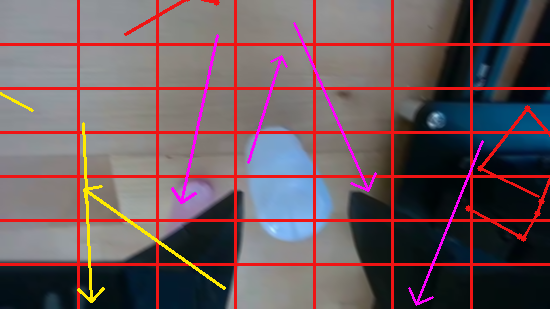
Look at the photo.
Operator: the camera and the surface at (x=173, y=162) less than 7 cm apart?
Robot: No.
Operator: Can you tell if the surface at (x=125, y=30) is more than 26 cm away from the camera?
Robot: No.
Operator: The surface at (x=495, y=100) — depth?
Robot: 17.9 cm.
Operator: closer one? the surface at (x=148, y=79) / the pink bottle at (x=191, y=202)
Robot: The surface at (x=148, y=79).
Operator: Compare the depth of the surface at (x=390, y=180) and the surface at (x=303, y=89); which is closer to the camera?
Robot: The surface at (x=303, y=89).
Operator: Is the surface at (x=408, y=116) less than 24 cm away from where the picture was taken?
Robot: Yes.
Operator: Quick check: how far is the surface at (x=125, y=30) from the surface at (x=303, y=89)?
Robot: 9.3 cm.
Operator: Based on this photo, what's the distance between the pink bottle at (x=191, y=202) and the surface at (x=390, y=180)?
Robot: 13.5 cm.
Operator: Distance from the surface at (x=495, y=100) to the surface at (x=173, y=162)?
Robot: 20.9 cm.
